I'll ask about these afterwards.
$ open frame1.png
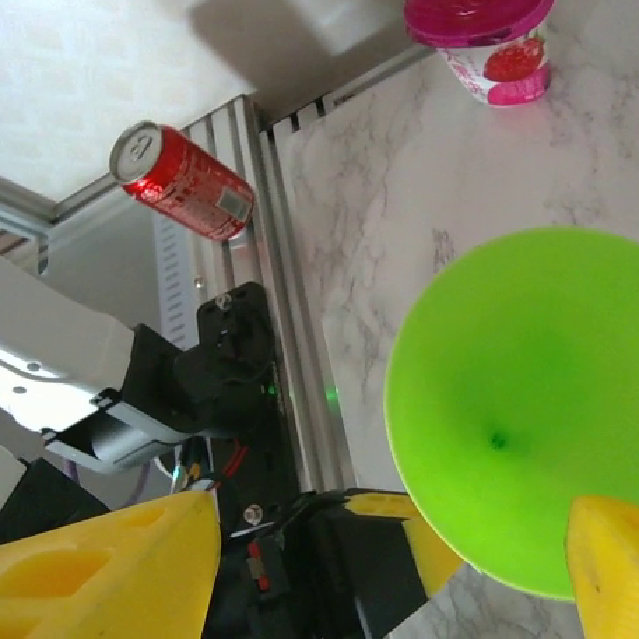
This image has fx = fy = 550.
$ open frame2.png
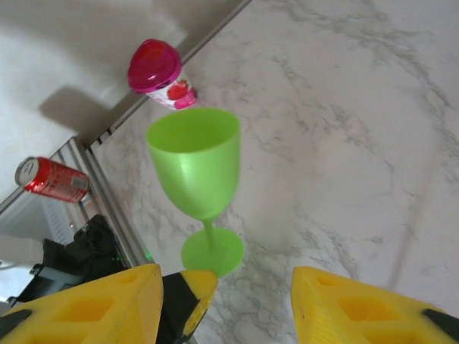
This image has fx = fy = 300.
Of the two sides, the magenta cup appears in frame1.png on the right.
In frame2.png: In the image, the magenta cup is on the left.
